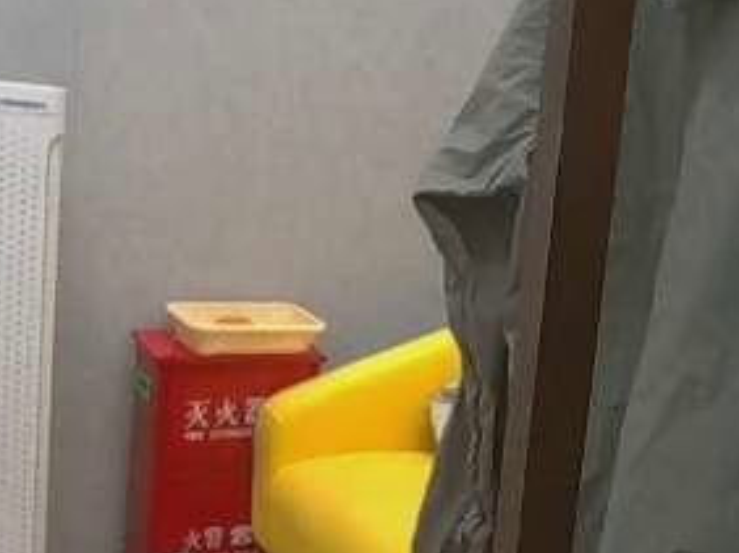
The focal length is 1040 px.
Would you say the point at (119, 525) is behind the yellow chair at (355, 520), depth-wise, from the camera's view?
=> yes
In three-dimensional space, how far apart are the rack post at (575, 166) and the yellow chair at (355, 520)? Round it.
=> It's about 4 feet.
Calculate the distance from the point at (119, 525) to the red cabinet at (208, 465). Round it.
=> 1 foot
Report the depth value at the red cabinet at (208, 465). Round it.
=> That's 7 feet.
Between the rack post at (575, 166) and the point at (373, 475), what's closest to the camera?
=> The rack post at (575, 166) is nearer the lens.
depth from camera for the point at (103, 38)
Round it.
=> Estimated at 7 feet.
